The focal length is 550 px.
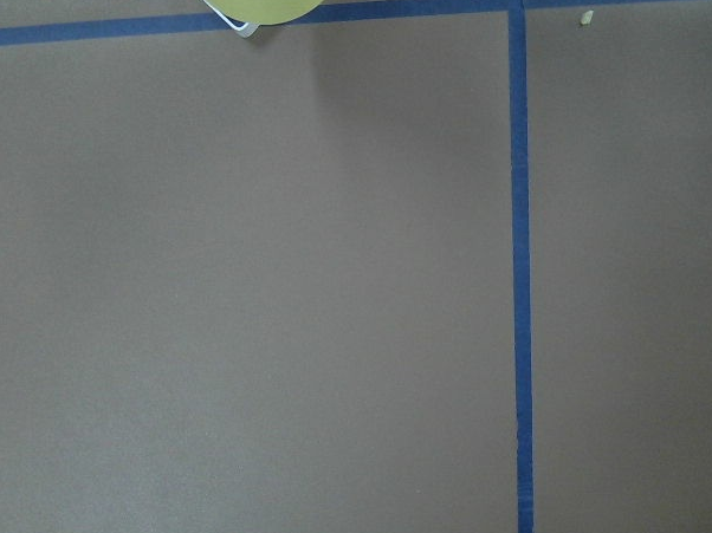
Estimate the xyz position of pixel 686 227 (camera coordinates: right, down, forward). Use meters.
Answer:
(0.196, -0.023, 0.325)

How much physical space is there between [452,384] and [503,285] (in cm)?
6.9

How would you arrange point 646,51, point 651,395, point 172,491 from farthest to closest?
point 172,491, point 651,395, point 646,51

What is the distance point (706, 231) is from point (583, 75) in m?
0.12

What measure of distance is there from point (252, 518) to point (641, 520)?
25.0 centimetres

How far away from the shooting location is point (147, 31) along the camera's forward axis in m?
0.33

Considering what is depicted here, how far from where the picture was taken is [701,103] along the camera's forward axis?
317 mm

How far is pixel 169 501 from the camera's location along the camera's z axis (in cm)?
36.1

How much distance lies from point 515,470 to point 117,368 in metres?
0.26

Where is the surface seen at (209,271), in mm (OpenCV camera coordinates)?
(-90, 3, 341)

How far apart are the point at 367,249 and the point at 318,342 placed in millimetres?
65

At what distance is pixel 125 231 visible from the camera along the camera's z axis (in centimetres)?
34.1

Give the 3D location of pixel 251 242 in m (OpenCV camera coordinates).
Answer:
(-0.064, -0.015, 0.338)

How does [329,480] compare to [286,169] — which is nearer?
[286,169]

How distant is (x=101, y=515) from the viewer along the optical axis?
1.194 feet

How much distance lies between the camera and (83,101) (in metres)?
0.33

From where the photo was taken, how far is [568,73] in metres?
0.32

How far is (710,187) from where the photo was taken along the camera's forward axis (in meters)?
0.32

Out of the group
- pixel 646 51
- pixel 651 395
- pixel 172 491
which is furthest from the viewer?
pixel 172 491

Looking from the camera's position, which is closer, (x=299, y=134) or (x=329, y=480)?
(x=299, y=134)

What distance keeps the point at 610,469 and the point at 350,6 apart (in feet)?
1.06

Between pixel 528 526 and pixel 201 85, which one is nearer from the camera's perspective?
pixel 201 85

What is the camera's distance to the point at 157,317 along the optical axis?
0.35m
